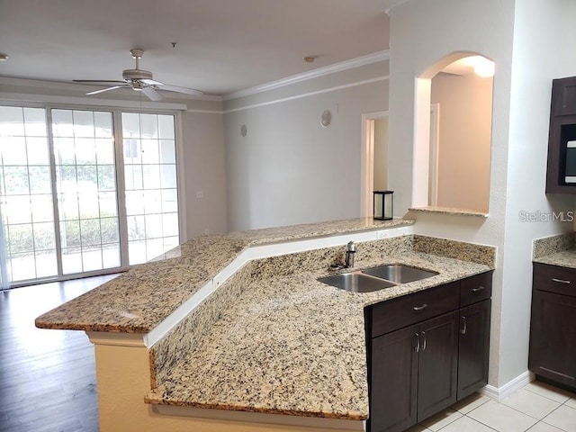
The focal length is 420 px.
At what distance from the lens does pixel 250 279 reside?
228 cm

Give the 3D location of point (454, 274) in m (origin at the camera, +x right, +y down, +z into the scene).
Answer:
(0.98, 0.34, 2.46)

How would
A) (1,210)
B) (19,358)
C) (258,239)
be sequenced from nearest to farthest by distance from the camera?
(258,239), (19,358), (1,210)

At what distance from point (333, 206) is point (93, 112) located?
366cm

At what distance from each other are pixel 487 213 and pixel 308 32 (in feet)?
6.82

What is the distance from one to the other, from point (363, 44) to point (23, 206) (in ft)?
15.5

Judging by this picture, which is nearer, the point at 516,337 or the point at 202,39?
the point at 516,337

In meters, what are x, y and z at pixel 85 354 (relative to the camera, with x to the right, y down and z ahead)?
(-1.71, 1.17, 3.56)

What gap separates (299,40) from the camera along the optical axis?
3.77 metres

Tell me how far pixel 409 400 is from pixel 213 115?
570cm

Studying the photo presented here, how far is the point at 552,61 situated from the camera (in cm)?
271

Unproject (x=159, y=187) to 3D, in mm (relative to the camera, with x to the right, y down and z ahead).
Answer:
(-2007, -444, 6578)

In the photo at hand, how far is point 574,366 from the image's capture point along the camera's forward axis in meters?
2.67

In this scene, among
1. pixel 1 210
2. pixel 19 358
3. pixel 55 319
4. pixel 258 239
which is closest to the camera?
pixel 55 319

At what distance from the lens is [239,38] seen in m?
3.68

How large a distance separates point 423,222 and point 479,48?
119cm

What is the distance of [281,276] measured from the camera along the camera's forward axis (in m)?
2.41

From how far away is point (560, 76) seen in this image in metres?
2.75

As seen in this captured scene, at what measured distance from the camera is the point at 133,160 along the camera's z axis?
628cm

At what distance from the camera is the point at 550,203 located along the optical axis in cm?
287

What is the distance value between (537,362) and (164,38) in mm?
3837

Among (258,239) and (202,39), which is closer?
(258,239)

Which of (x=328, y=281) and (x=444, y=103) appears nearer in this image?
(x=328, y=281)
